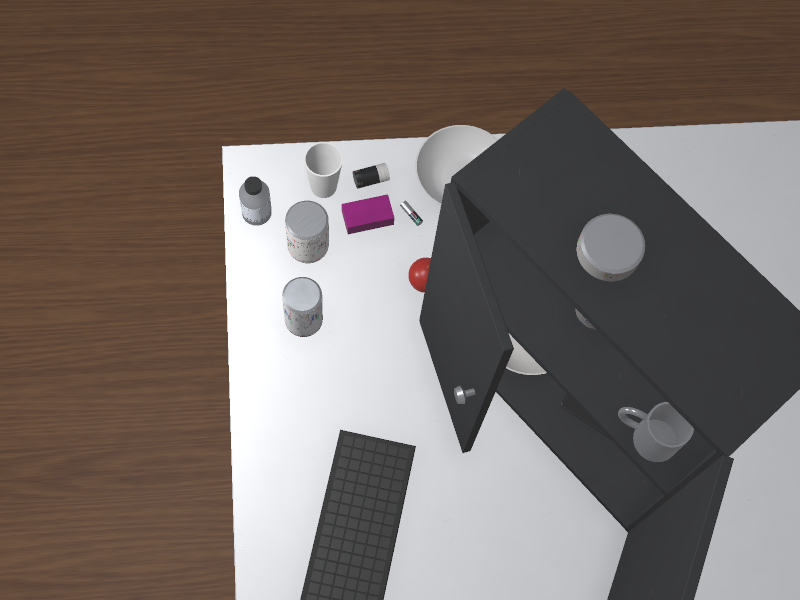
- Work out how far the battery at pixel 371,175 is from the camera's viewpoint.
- About 7.3 ft.
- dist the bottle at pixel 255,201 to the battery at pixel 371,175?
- About 0.7 ft.
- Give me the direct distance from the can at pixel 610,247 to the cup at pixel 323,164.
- About 2.5 ft.
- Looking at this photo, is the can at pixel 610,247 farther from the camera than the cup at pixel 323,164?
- No.
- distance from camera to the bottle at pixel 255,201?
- About 7.0 ft.
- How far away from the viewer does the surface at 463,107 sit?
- About 10.8 ft.
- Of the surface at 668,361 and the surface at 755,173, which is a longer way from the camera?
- The surface at 755,173.
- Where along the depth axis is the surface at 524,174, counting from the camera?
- About 5.4 ft.
